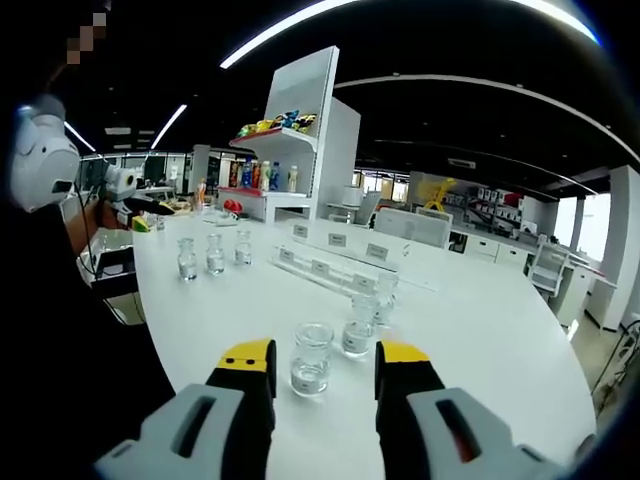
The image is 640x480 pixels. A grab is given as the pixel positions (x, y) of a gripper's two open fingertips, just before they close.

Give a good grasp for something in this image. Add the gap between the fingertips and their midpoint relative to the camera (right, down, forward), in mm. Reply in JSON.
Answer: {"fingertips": [[282, 347], [344, 355]], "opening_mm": 64, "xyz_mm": [-16, 116, 196]}

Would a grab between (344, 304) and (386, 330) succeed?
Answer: Yes

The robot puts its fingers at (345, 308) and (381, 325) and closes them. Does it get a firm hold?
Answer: Yes

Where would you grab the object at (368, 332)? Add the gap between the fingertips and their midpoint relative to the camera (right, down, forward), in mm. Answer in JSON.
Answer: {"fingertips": [[341, 319], [383, 321]], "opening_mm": 58, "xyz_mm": [46, 107, 262]}

